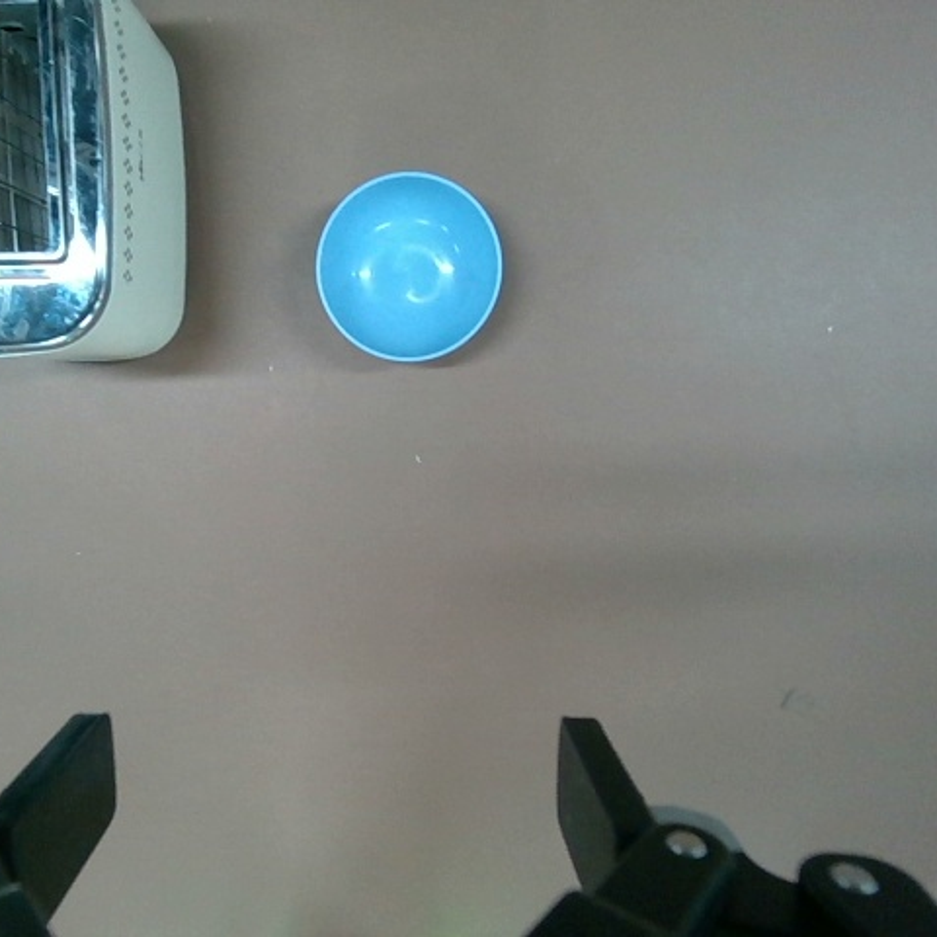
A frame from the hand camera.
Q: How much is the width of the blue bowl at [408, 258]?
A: Around 13.6 centimetres across.
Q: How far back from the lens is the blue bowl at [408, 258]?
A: Roughly 58.1 centimetres from the viewpoint.
